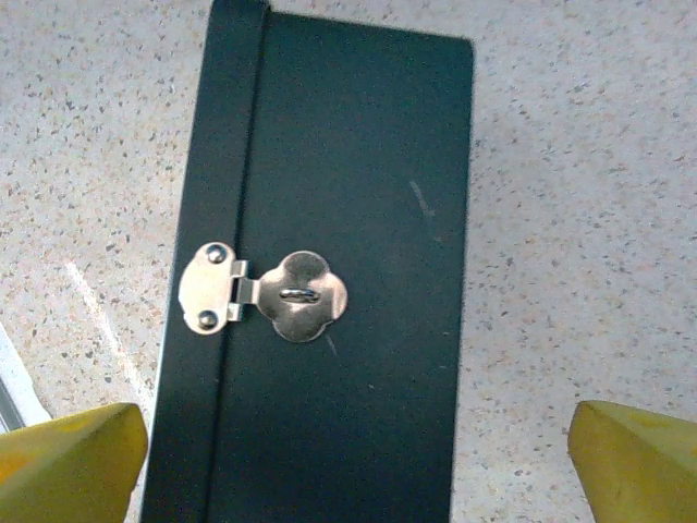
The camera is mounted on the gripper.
shift to point the jaws at the dark rectangular tin box seen at (359,163): 0 cm right and 5 cm up.
the dark rectangular tin box seen at (359,163) offset from the jaw tips along pointing direction: 5 cm.
